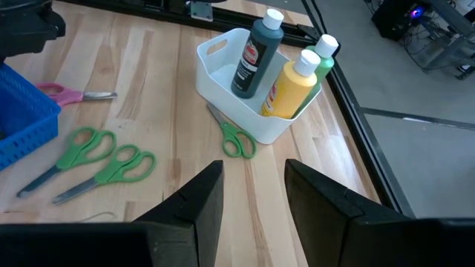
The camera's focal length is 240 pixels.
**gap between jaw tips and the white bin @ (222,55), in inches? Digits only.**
15.5

